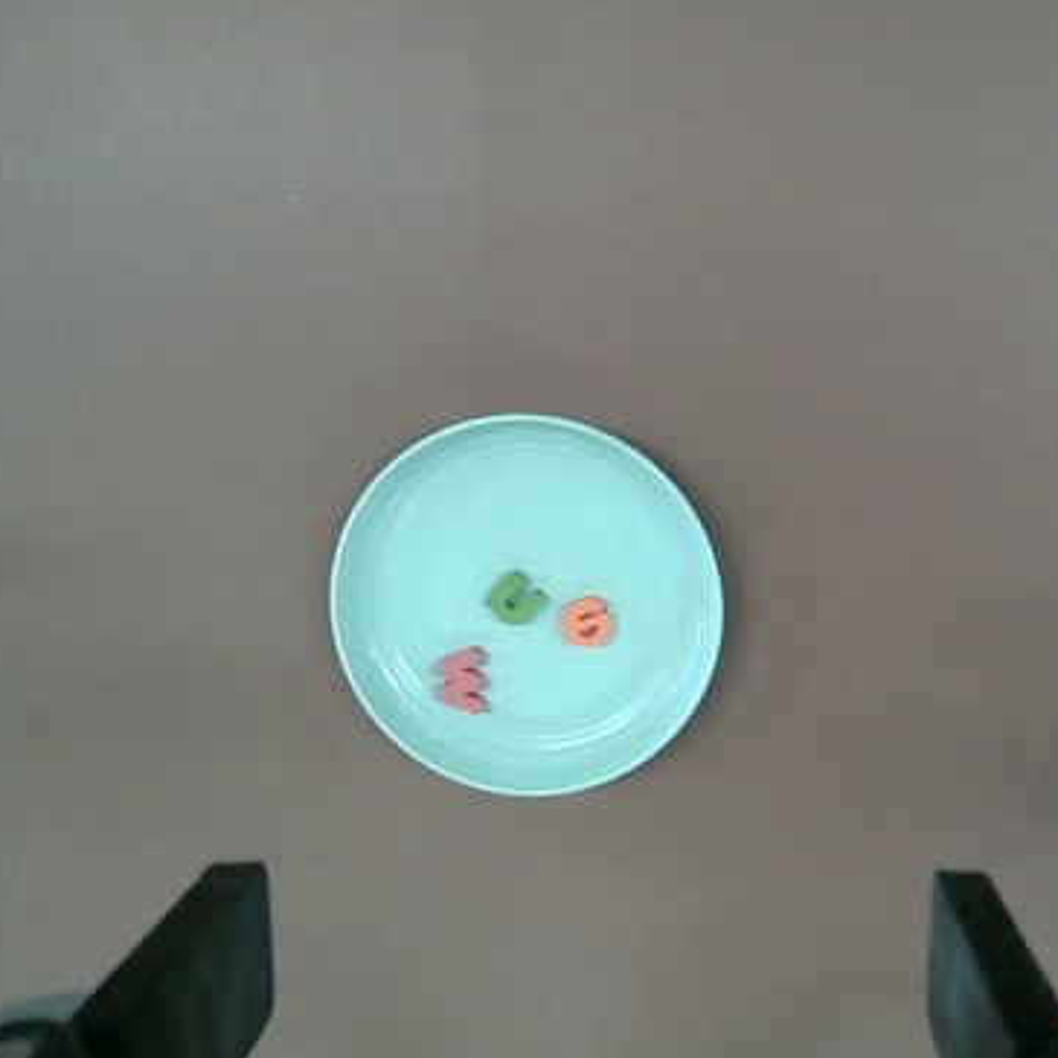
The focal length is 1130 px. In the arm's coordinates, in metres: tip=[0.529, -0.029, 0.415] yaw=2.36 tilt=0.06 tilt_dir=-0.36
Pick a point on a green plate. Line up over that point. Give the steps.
Green plate: pixel (420, 542)
Where the gripper would land: (698, 489)
Error right in the image ≈ -0.144 m
Error up in the image ≈ -0.026 m
Image right, in the arm's axes = (cos(yaw), sin(yaw)) = (cos(2.36), sin(2.36)) = (-0.710, 0.704)
Image up, in the arm's axes = (-sin(yaw), cos(yaw)) = (-0.704, -0.710)
Move = error right × image right + error up × image up = -0.144 × (-0.710, 0.704) + (-0.026) × (-0.704, -0.710) = (0.121, -0.083) m
Goal = tip + move = (0.529, -0.029) + (0.121, -0.083) = (0.650, -0.112) m
Length of the move = √(0.121² + (-0.083)²) = 0.147 m
Lined up before moving (within 0.02 m)? 0.147 ≥ 0.02, so no
